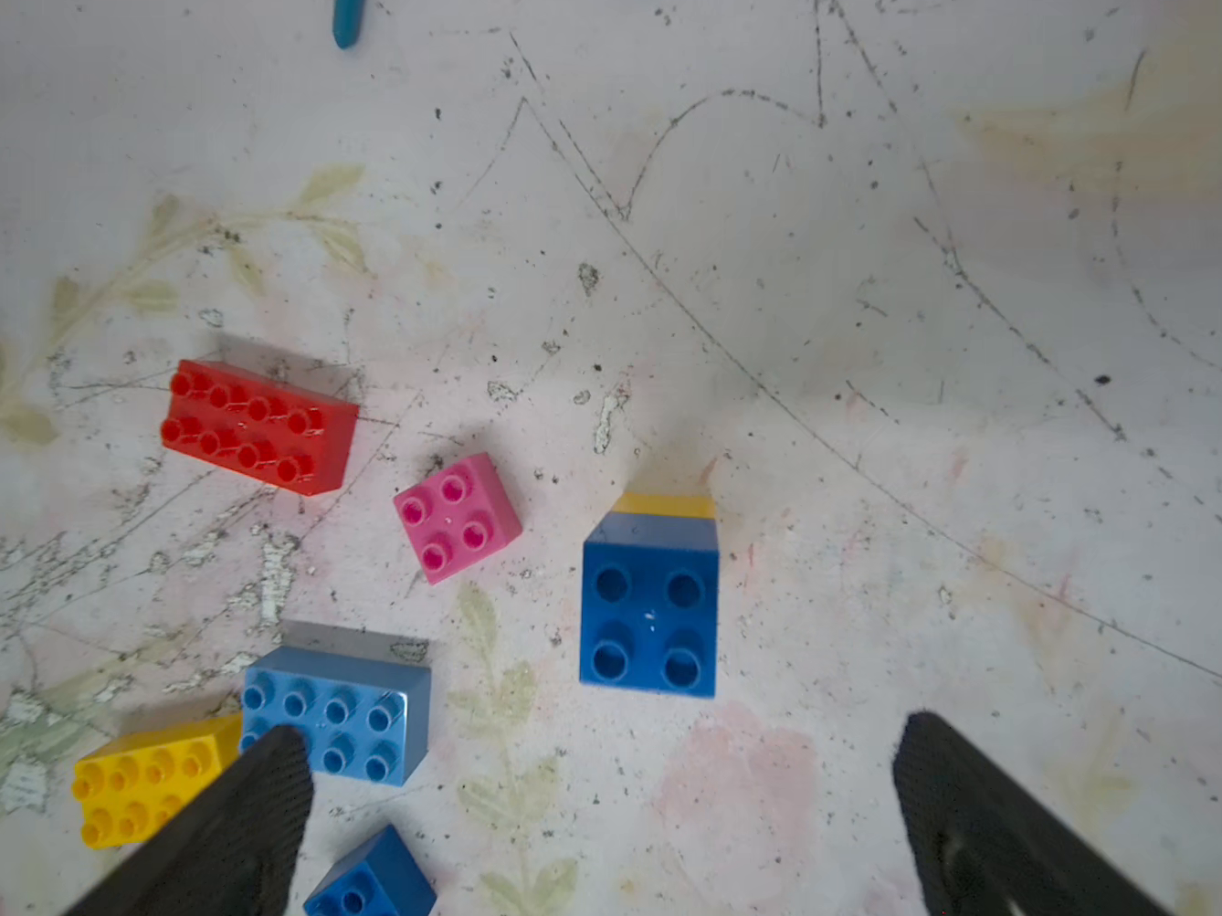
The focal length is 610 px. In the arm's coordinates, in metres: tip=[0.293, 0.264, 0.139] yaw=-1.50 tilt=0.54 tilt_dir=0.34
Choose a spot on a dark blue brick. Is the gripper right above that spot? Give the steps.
Dark blue brick: at (649, 567)
Where the gripper would land: (631, 655)
Error right in the picture ≈ 0.004 m
Error up in the picture ≈ 0.019 m
Picture right, in the arm's axes = (cos(yaw), sin(yaw)) = (cos(-1.50), sin(-1.50)) = (0.071, -0.997)
Picture up, in the arm's axes = (-sin(yaw), cos(yaw)) = (0.997, 0.071)
Move = error right · picture right + error up · picture up = 0.004 · (0.071, -0.997) + 0.019 · (0.997, 0.071) = (0.019, -0.003) m
Target = tip + move = (0.293, 0.264) + (0.019, -0.003) = (0.312, 0.261) m
Length of the move = √(0.019² + (-0.003)²) = 0.019 m
Lined up (within 0.02 m)? 0.019 < 0.02, so yes
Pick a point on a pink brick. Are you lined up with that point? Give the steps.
Pink brick: at (461, 521)
Where the gripper would land: (631, 655)
Error right in the picture ≈ -0.065 m
Error up in the picture ≈ 0.020 m
Picture right, in the arm's axes = (cos(yaw), sin(yaw)) = (cos(-1.50), sin(-1.50)) = (0.071, -0.997)
Picture up, in the arm's axes = (-sin(yaw), cos(yaw)) = (0.997, 0.071)
Move = error right · picture right + error up · picture up = -0.065 · (0.071, -0.997) + 0.020 · (0.997, 0.071) = (0.015, 0.066) m
Target = tip + move = (0.293, 0.264) + (0.015, 0.066) = (0.308, 0.330) m
Length of the move = √(0.015² + 0.066²) = 0.068 m
Lined up (within 0.02 m)? 0.068 ≥ 0.02, so no
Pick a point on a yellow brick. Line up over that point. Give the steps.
Yellow brick: at (139, 780)
Where the gripper would land: (631, 655)
Error right in the picture ≈ -0.193 m
Error up in the picture ≈ -0.075 m
Picture right, in the arm's axes = (cos(yaw), sin(yaw)) = (cos(-1.50), sin(-1.50)) = (0.071, -0.997)
Picture up, in the arm's axes = (-sin(yaw), cos(yaw)) = (0.997, 0.071)
Move = error right · picture right + error up · picture up = -0.193 · (0.071, -0.997) + (-0.075) · (0.997, 0.071) = (-0.088, 0.187) m
Target = tip + move = (0.293, 0.264) + (-0.088, 0.187) = (0.205, 0.451) m
Length of the move = √((-0.088)² + 0.187²) = 0.207 m
Lined up already (within 0.02 m)? 0.207 ≥ 0.02, so no
